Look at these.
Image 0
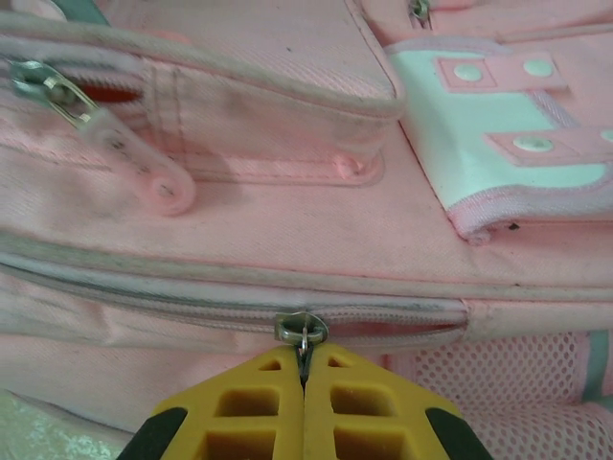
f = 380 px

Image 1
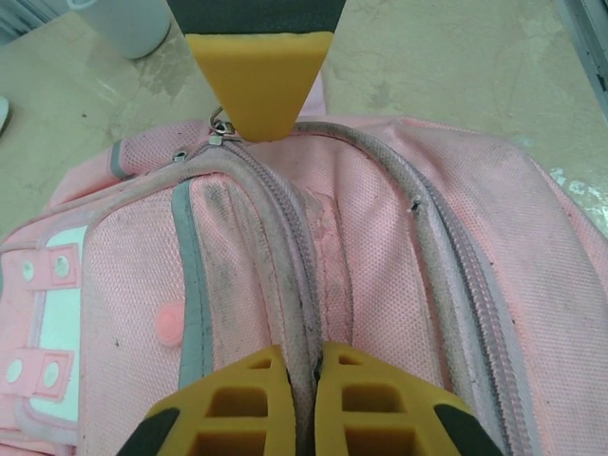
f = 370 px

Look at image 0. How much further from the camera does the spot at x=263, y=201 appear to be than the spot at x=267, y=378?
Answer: 1.5 inches
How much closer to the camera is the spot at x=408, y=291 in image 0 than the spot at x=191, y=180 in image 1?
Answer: 0.8 inches
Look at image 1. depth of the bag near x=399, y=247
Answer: 4.2 inches
